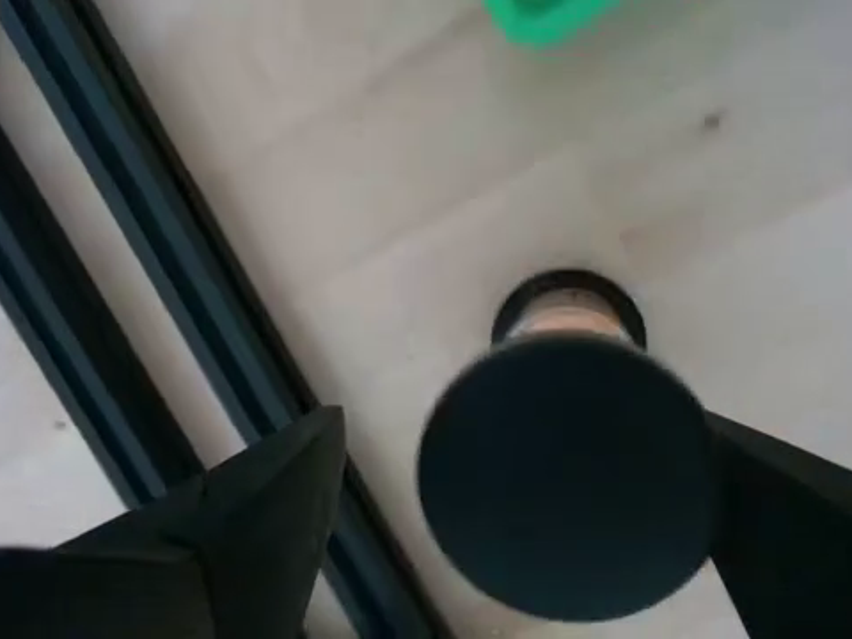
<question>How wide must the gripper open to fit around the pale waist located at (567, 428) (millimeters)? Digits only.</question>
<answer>44</answer>
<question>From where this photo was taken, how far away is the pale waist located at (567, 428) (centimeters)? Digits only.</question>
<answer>8.3</answer>
